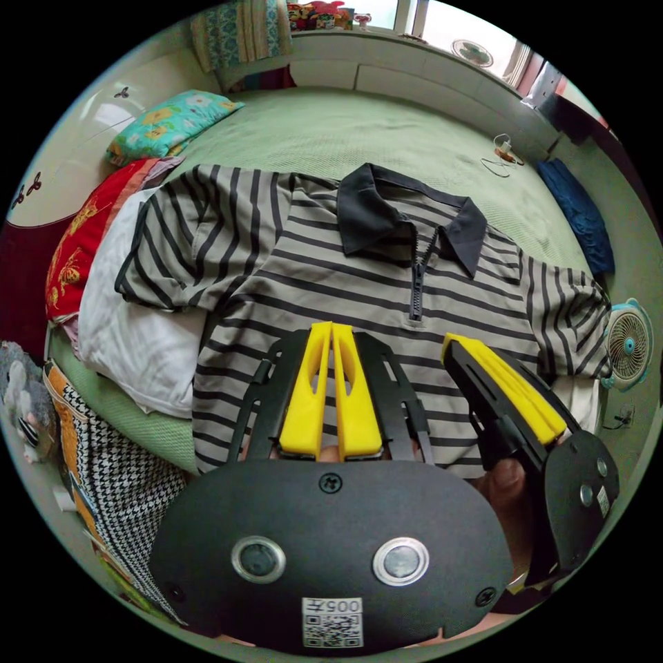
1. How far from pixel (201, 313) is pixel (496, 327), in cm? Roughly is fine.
~56 cm
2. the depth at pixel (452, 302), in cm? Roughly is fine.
~32 cm
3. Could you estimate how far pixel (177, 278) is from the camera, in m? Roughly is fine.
~0.27 m
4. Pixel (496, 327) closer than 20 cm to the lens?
No
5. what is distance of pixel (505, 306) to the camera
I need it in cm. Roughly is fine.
~32 cm
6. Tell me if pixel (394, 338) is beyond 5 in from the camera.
Yes
